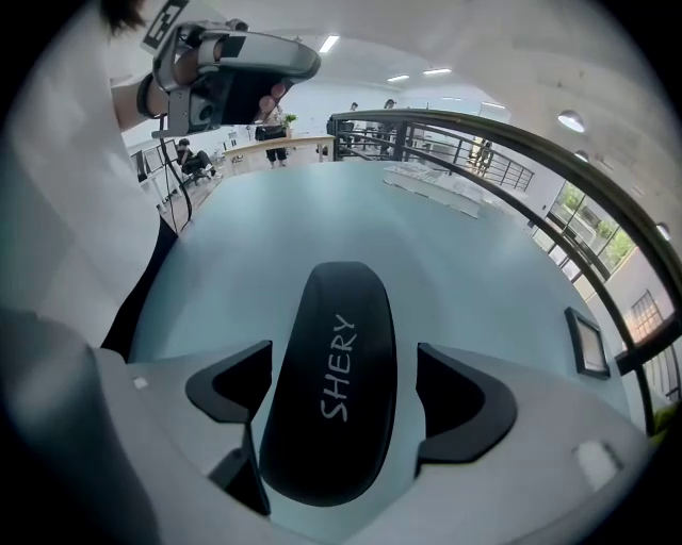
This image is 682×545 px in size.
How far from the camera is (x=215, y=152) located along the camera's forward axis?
378.3 cm

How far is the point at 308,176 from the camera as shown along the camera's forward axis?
16.19 inches

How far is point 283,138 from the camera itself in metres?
1.465

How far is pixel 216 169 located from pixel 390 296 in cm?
543.4

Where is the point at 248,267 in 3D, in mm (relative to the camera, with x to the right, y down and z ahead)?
(-114, 3, 180)

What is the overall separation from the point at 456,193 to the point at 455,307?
0.948 feet

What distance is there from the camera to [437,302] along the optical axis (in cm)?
15.2

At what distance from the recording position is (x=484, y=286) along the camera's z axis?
0.166 m

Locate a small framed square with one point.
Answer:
(587,344)

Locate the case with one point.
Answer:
[330, 382]

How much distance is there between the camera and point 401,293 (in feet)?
0.527

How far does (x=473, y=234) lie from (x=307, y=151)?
4770 millimetres

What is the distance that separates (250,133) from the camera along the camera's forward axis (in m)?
3.811

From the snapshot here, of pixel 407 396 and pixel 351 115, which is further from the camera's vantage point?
pixel 351 115

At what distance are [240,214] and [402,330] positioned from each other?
328 millimetres

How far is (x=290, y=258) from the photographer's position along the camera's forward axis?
193 mm

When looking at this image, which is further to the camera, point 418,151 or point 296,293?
point 418,151

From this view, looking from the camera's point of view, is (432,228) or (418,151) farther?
(418,151)

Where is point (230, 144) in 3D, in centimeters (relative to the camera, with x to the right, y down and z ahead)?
(-362.7, -394.1, 385.1)
